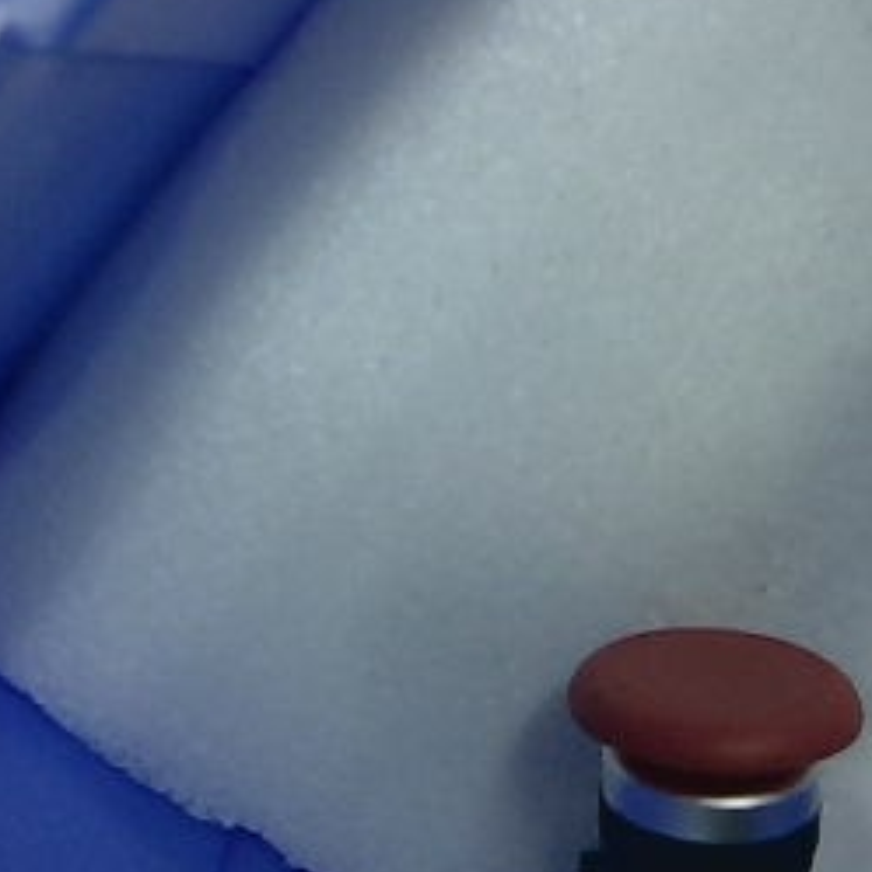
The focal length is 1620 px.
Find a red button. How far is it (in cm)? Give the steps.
Location: (709, 712)
Edges: (572, 710), (859, 710)
Size in pixels = 859 − 572 = 287 px
Real size ≈ 3.7 cm
Depth = focal length × real size / size in pixels = 1620 × 3.7 / 287 = 20.9 cm
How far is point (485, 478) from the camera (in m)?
0.229
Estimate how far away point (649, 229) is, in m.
0.222
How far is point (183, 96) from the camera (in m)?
0.187
